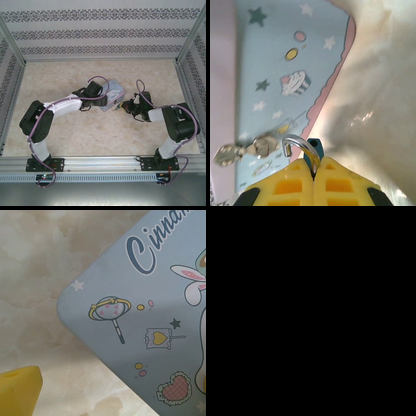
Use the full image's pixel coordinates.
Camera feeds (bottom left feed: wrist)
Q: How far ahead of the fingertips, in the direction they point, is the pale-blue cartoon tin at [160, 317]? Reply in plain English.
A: The forward distance from the fingertips along the gripper's axis to the pale-blue cartoon tin at [160, 317] is 1.1 centimetres.
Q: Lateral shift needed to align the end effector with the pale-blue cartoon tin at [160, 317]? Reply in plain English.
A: The side-to-side move that centers the gripper on the pale-blue cartoon tin at [160, 317] is 1.9 centimetres right.
